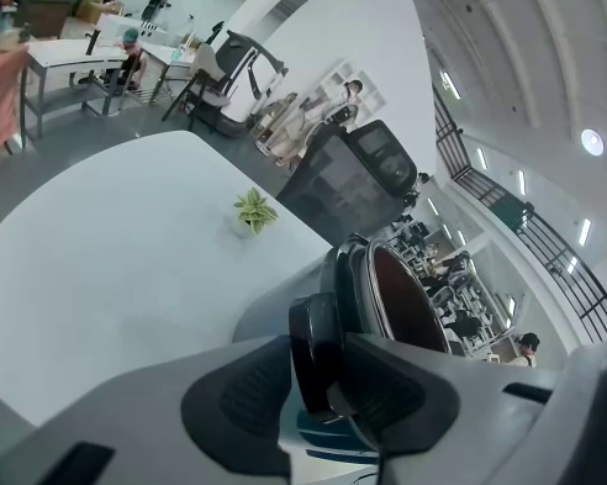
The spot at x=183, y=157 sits 0.357 m from the camera.
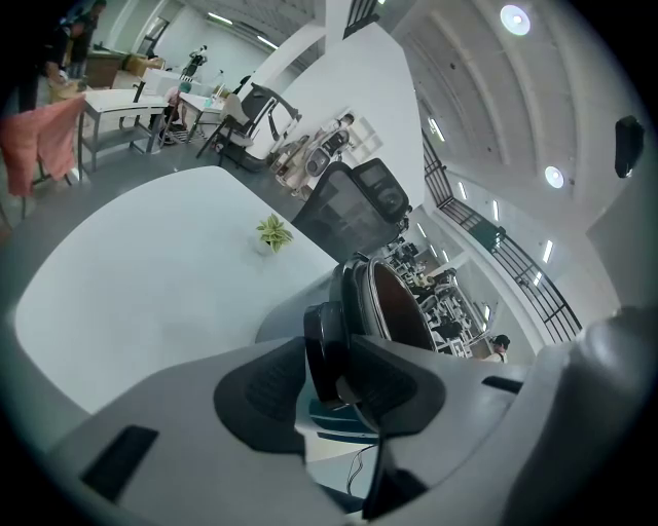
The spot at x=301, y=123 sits 2.433 m from the camera.
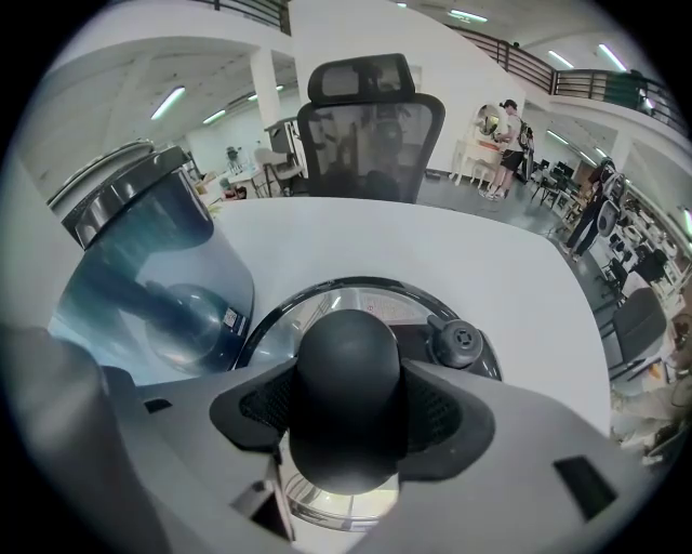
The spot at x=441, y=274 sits 0.222 m from the camera.
